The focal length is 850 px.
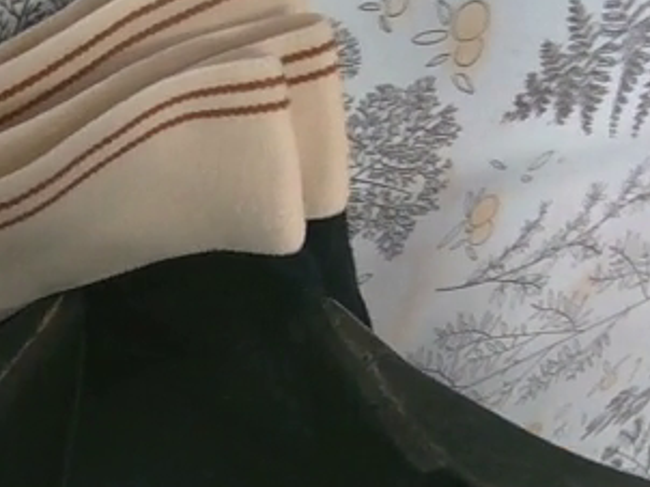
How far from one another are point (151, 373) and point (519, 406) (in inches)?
6.99

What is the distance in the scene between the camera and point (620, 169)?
0.271m

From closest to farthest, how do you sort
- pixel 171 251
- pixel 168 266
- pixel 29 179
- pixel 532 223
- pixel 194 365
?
pixel 29 179
pixel 171 251
pixel 168 266
pixel 194 365
pixel 532 223

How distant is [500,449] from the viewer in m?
0.085

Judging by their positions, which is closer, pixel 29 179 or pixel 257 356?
pixel 29 179

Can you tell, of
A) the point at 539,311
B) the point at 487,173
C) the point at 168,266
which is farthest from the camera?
the point at 539,311

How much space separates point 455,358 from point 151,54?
168 mm

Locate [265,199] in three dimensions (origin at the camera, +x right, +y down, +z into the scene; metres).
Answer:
(-0.010, -0.007, 0.135)

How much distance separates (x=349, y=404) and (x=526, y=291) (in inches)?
6.82

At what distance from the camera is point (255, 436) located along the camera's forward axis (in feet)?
0.685

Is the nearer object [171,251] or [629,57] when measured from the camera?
[171,251]

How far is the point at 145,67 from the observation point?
4.87 inches

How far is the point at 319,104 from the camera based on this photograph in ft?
0.443

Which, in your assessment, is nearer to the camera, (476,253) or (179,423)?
(179,423)

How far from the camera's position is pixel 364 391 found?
0.103 m

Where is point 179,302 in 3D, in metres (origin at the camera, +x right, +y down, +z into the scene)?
(-0.030, 0.012, 0.171)

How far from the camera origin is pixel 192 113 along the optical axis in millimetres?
124

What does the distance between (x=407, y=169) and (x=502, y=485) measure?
0.140 m

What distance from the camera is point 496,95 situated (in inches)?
8.42

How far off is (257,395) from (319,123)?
8.7cm

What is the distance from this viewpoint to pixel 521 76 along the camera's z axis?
0.216m

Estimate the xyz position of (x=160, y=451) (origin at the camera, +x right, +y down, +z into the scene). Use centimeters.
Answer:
(-3.7, 4.7, 18.8)

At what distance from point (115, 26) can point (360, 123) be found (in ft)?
0.248
